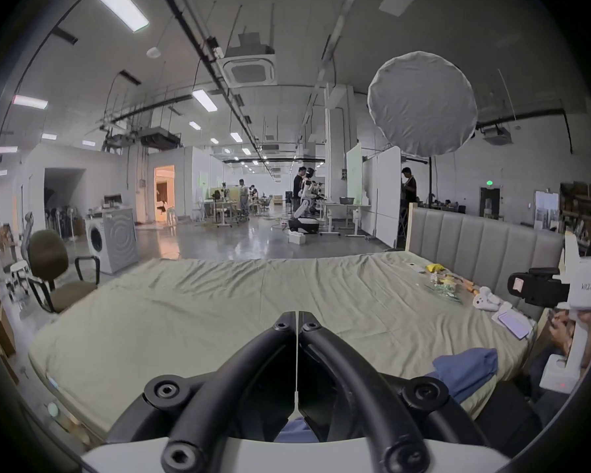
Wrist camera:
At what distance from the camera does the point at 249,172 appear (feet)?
Roughly 23.4 ft

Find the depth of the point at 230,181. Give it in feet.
Roughly 23.0 ft

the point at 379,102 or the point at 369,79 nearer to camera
The point at 379,102

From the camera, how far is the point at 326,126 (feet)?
Roughly 18.8 ft

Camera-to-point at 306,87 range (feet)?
Roughly 17.6 ft

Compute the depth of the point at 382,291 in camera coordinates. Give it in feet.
Roughly 2.5 ft

